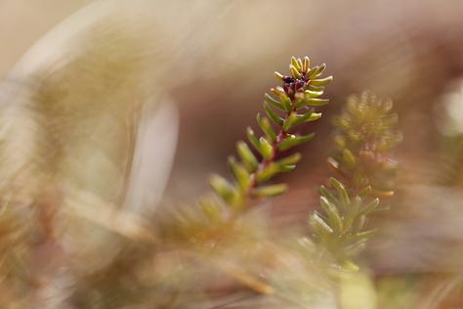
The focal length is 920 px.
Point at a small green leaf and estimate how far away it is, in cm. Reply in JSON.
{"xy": [294, 141], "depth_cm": 13.4}
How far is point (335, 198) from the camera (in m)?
0.130
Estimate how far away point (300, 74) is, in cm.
12.8
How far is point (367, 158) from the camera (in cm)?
13.3
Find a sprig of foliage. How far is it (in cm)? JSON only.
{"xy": [357, 176], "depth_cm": 13.2}
